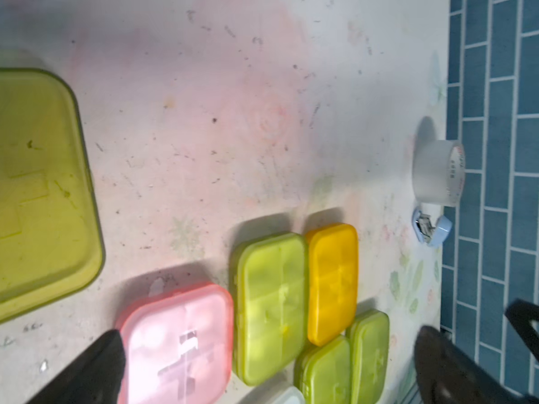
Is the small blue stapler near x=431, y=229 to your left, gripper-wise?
Nope
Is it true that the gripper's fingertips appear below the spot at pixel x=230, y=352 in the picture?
Nope
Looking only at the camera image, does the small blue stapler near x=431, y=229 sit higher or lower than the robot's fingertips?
Higher
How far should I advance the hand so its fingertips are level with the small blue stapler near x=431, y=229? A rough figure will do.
31 centimetres
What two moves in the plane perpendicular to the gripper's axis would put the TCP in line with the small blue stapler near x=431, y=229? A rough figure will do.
Right: 25 centimetres / down: 21 centimetres
